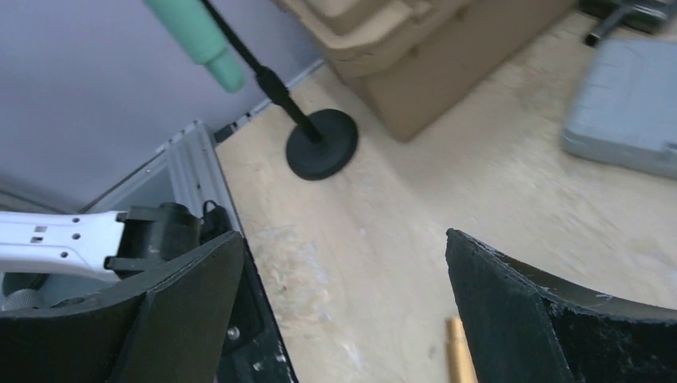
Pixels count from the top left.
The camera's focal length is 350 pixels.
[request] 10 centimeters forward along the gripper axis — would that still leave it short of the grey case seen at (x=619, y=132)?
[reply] Yes.
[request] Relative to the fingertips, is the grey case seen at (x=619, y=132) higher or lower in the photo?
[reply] Higher.
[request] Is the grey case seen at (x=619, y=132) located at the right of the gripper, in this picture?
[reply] Yes.
